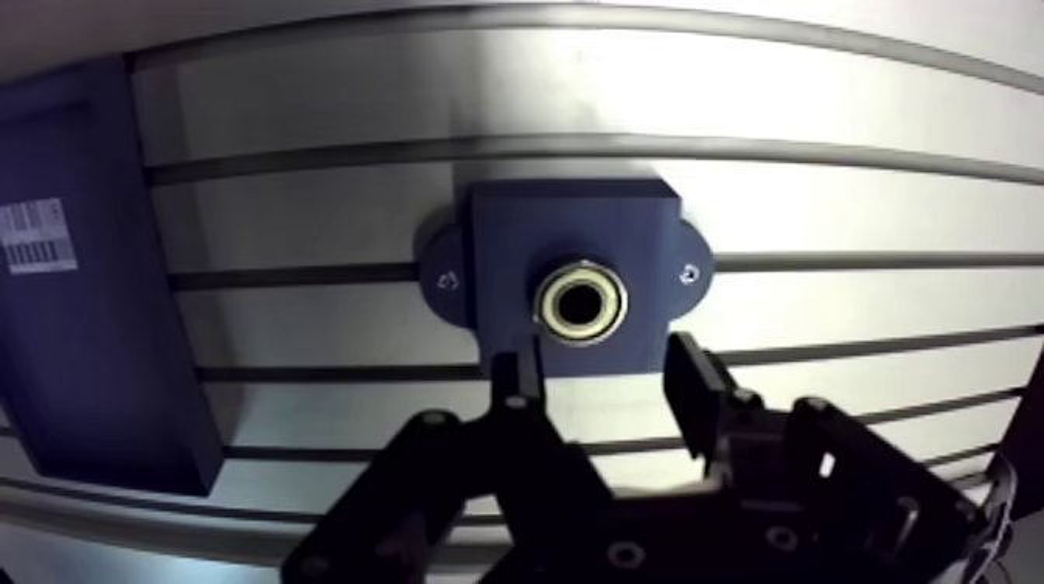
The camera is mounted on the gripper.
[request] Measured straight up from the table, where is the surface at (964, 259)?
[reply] approx. 0.0 inches
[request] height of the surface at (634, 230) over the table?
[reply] approx. 0.9 inches
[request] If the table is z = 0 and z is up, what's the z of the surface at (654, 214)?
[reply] approx. 0.9 inches
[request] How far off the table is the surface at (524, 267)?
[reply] approx. 1.0 inches
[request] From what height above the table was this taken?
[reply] approx. 8.6 inches
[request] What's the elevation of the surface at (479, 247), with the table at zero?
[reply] approx. 0.9 inches
